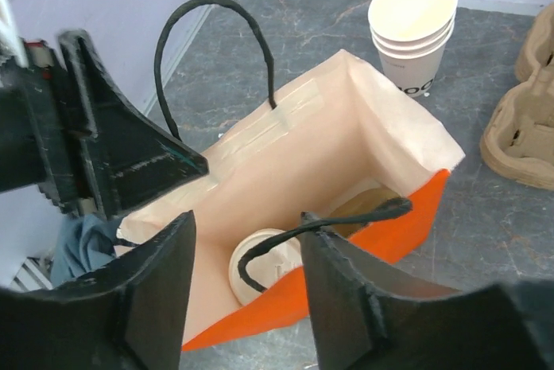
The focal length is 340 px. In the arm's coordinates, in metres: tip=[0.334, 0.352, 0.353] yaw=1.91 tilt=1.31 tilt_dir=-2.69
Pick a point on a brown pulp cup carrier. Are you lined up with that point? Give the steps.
Brown pulp cup carrier: pixel (534, 146)
Where the gripper would land if lowered vertically: (348, 288)
Offset right in the image ≈ 0.226 m
Offset up in the image ≈ 0.141 m
Image right, in the arm's axes = (cos(yaw), sin(yaw)) = (cos(1.91), sin(1.91)) = (-0.333, 0.943)
Image up, in the arm's axes = (-sin(yaw), cos(yaw)) = (-0.943, -0.333)
Move = offset right × image right + offset up × image up = 0.226 × (-0.333, 0.943) + 0.141 × (-0.943, -0.333) = (-0.208, 0.166) m
Goal = tip + move = (0.334, 0.352) + (-0.208, 0.166) = (0.126, 0.518) m
Length of the move = √((-0.208)² + 0.166²) = 0.266 m
Lined up (within 0.02 m)? 0.266 ≥ 0.02, so no
